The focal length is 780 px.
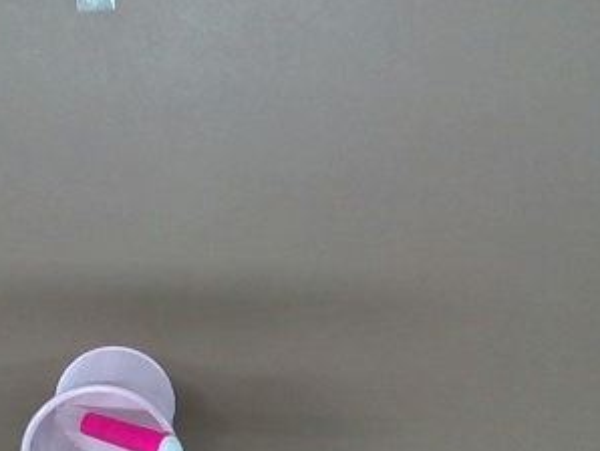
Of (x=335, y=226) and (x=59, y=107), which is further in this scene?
(x=335, y=226)

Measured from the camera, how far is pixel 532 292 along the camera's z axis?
0.550m

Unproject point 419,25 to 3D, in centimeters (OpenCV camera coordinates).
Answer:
(7.5, -12.8, 51.7)

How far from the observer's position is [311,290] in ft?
1.736

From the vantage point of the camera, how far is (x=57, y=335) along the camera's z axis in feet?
1.672

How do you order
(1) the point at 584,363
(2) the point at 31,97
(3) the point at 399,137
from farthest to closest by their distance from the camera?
(1) the point at 584,363 > (3) the point at 399,137 > (2) the point at 31,97

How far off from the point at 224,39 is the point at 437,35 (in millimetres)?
138

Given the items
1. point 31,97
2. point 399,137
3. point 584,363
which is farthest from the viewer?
point 584,363

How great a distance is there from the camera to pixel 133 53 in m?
0.494

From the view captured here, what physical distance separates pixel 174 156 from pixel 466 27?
0.206 m

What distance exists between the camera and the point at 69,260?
50.5 cm

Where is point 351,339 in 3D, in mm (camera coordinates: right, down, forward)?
(34, 78, 537)

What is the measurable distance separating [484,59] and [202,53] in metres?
0.183

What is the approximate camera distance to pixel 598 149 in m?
0.543

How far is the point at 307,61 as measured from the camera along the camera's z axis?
51.0 centimetres

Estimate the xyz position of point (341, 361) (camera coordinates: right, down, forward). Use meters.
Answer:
(0.027, 0.093, 0.538)

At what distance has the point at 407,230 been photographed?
533 mm

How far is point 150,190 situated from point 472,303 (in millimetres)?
231

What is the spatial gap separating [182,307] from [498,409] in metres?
0.232

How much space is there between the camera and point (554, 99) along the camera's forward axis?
53.5cm

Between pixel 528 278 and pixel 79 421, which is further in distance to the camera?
pixel 528 278

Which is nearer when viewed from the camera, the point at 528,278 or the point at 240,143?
the point at 240,143

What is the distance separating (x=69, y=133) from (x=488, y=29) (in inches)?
10.98
